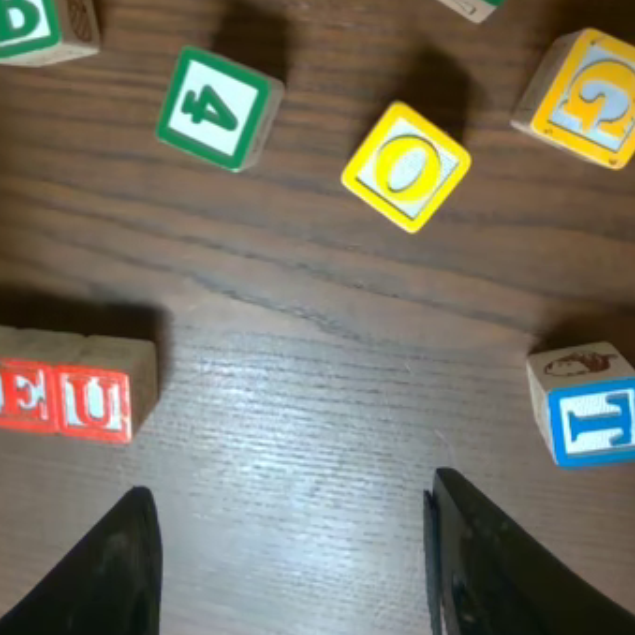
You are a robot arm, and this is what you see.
Query: If you cropped inward from the left edge of this photo, which would be cut off first, the yellow block at pixel column 409, row 165 or the green-R wooden cube at pixel column 221, row 96?
Result: the green-R wooden cube
Query: Quick one: tapping the yellow block at pixel column 409, row 165 to move it nearer the green-R wooden cube at pixel column 221, row 96. right or left side, as seen in the image?
Result: right
